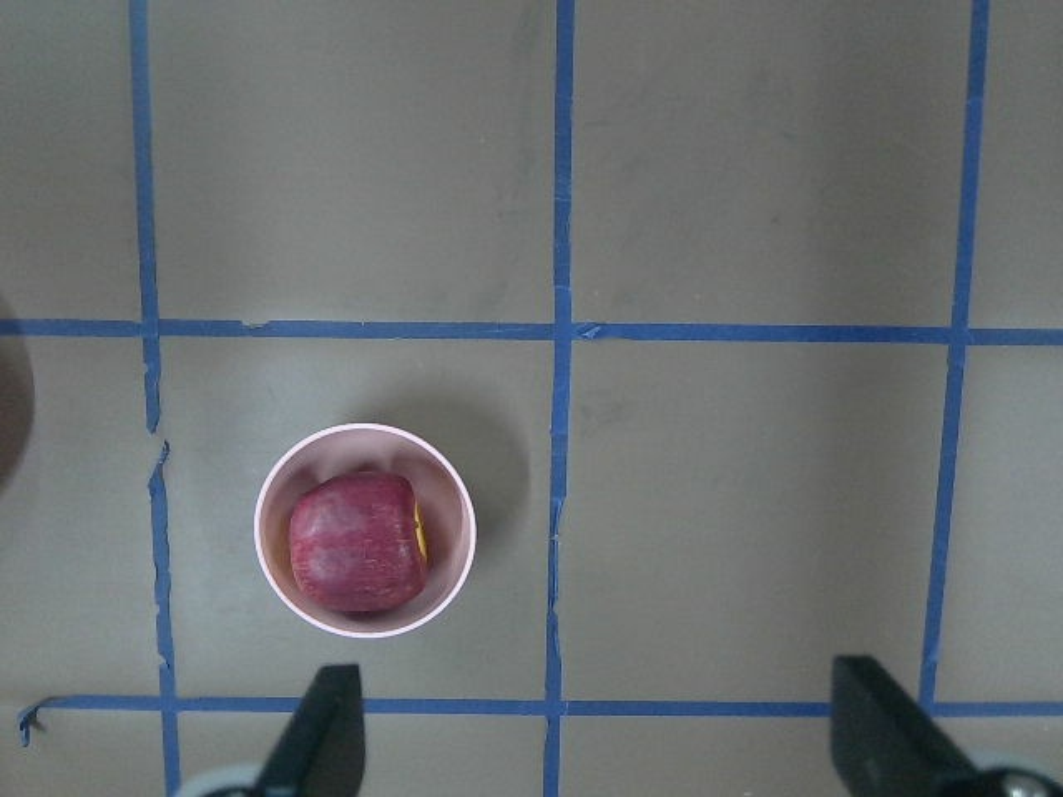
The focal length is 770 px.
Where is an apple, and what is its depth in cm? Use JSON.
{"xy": [359, 557], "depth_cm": 39.9}
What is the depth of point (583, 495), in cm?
46.9
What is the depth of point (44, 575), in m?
0.473
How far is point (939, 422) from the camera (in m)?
0.464
